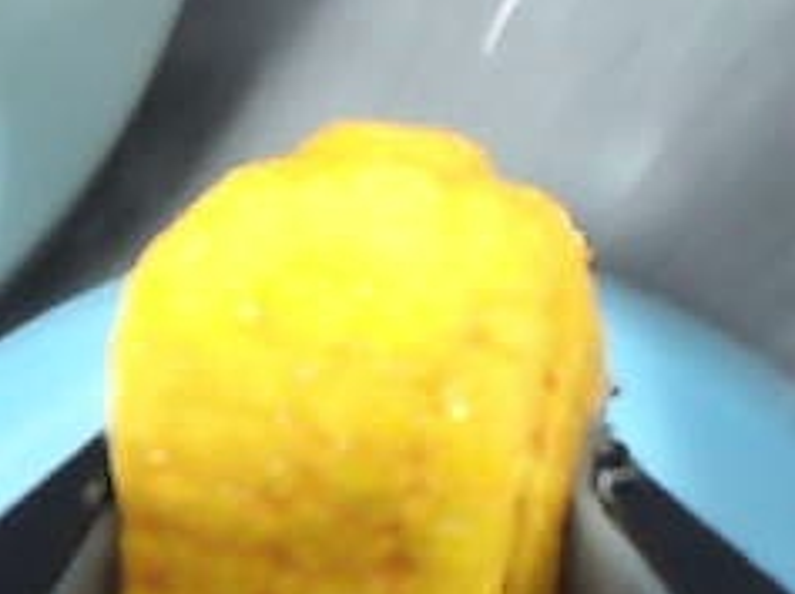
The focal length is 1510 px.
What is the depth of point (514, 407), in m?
0.11
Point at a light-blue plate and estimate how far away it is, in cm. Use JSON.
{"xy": [746, 451], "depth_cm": 23.0}
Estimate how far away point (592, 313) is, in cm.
11.8
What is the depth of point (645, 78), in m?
0.27
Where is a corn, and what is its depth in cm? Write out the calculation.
Location: (360, 384)
Opposite edges: (121, 549), (557, 572)
Size in pixels = √((557 - 121)² + (572 - 549)²) = 437 px
Actual size ≈ 3.2 cm
Depth = focal length × actual size / size in pixels = 1510 × 3.2 / 437 = 11.1 cm
